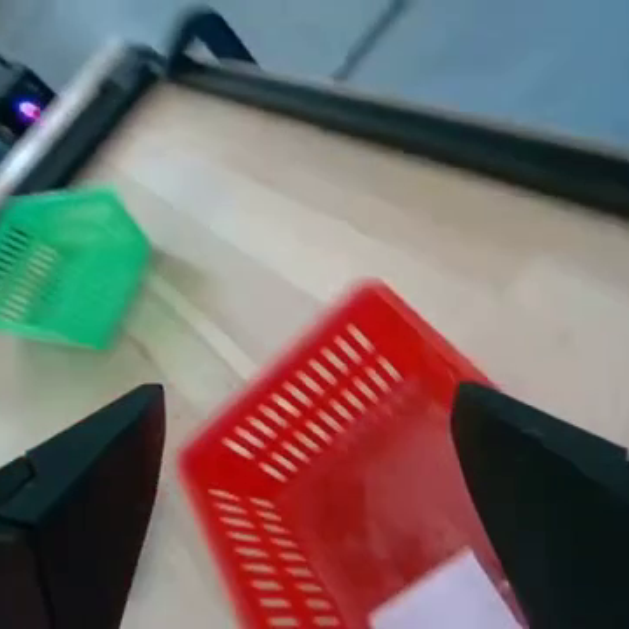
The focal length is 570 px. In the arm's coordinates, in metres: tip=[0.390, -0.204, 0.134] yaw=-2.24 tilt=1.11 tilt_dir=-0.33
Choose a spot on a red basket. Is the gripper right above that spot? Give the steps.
Red basket: pixel (327, 490)
Going straight down, the gripper lands at: (508, 561)
Gap right in the picture ≈ -0.068 m
Gap up in the picture ≈ 0.038 m
Picture right, in the arm's axes = (cos(yaw), sin(yaw)) = (cos(-2.24), sin(-2.24)) = (-0.620, -0.784)
Picture up, in the arm's axes = (-sin(yaw), cos(yaw)) = (0.784, -0.620)
Move = gap right · picture right + gap up · picture up = -0.068 · (-0.620, -0.784) + 0.038 · (0.784, -0.620) = (0.072, 0.030) m
Goal = tip + move = (0.390, -0.204) + (0.072, 0.030) = (0.462, -0.174) m
Distance to move = √(0.072² + 0.030²) = 0.078 m
Lined up (within 0.02 m)? 0.078 ≥ 0.02, so no
